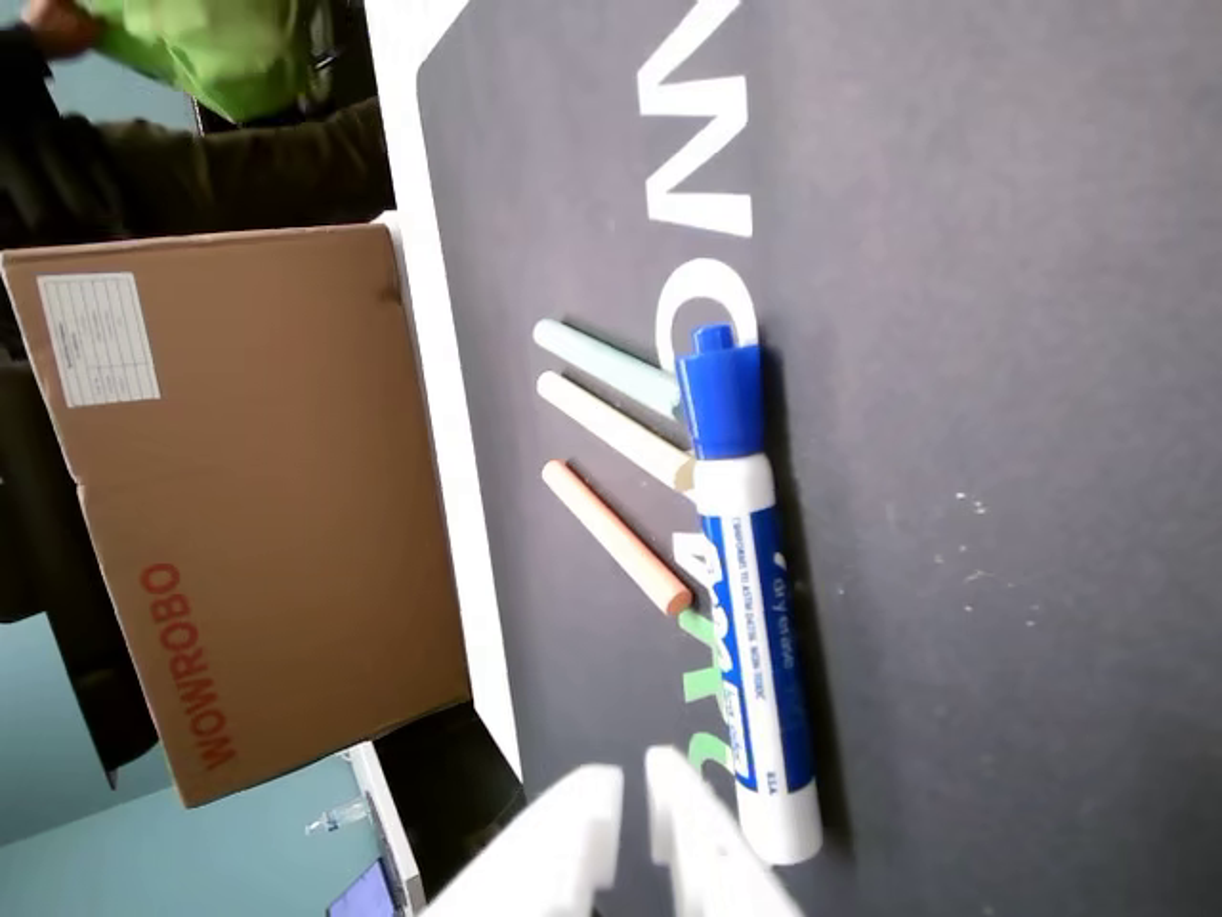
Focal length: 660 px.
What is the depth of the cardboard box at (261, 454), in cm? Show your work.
Physical size ≈ 38.8 cm
Opposite edges: (191, 236), (354, 743)
Size in the image = sqrt((354 - 191)^2 + (743 - 236)^2) = 533 px
Distance from the camera = focal length * physical size / size in the image = 660 * 38.8 / 533 = 48.0 cm
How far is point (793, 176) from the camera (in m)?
0.125
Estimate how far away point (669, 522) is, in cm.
19.0
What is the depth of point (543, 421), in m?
0.251
